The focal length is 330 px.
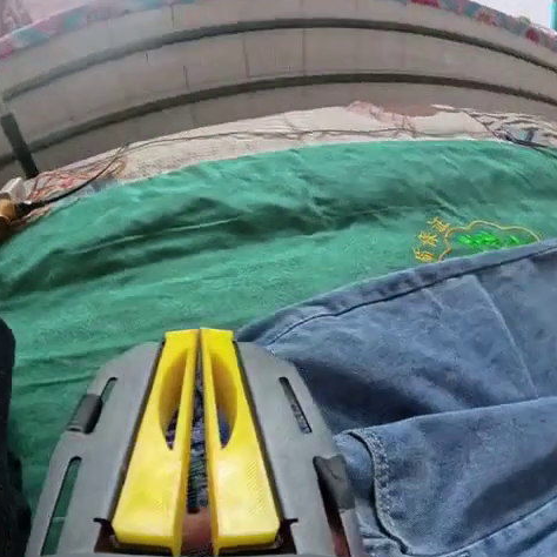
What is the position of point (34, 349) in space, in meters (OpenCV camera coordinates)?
(-0.276, 0.073, 0.302)

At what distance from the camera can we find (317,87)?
4.189ft

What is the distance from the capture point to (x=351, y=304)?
1.028ft

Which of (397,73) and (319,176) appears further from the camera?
(397,73)

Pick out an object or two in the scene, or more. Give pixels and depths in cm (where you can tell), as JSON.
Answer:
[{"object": "blue jeans", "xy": [528, 423]}, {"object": "green blanket", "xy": [200, 234], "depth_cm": 41.9}]

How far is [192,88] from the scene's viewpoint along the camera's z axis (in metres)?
1.137

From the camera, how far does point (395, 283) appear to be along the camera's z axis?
33.9cm

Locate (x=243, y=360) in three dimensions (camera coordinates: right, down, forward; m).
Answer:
(-0.011, 0.026, 0.104)

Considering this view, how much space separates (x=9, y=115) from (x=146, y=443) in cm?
113.7

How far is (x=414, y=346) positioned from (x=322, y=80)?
1.308 meters

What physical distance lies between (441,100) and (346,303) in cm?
164.8

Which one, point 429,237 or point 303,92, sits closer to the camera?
point 429,237

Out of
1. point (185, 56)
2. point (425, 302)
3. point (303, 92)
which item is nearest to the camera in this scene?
point (425, 302)

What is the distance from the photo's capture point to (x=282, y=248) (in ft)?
1.354

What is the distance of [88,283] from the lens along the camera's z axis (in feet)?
1.236

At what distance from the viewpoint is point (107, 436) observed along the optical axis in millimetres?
67

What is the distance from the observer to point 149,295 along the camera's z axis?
0.353 m

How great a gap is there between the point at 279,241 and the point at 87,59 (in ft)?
3.600
